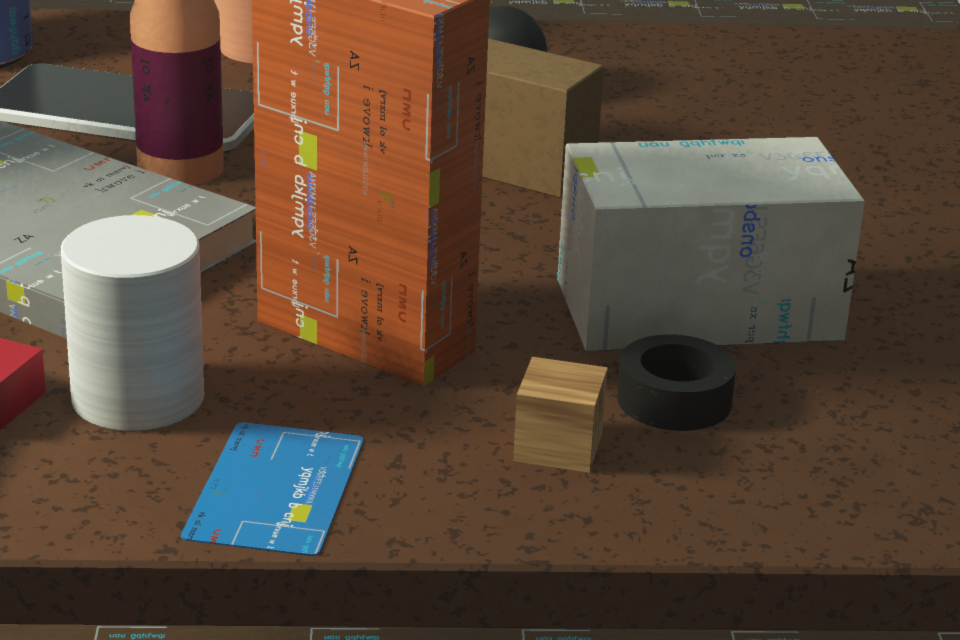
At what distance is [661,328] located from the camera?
2.941 feet

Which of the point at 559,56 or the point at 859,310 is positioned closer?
the point at 859,310

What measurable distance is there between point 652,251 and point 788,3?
2434 millimetres

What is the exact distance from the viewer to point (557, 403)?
79.8 centimetres

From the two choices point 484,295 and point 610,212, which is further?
point 484,295

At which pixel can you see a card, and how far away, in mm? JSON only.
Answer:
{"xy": [274, 489], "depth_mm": 789}

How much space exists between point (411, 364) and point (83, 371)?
0.14 metres

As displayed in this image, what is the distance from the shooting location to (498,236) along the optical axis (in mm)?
996

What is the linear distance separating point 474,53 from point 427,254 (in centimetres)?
8.6

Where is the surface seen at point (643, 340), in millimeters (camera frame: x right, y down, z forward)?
(71, 9, 869)

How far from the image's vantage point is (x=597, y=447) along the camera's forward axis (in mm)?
826

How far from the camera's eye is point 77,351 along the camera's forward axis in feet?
2.67

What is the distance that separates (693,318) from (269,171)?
0.20 m

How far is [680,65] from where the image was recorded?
1.21 meters

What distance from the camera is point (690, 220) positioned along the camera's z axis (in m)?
0.87

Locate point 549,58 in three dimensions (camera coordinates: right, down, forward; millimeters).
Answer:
(36, -137, 1047)

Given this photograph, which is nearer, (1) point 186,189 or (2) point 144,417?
(2) point 144,417

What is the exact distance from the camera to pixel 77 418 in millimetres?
831
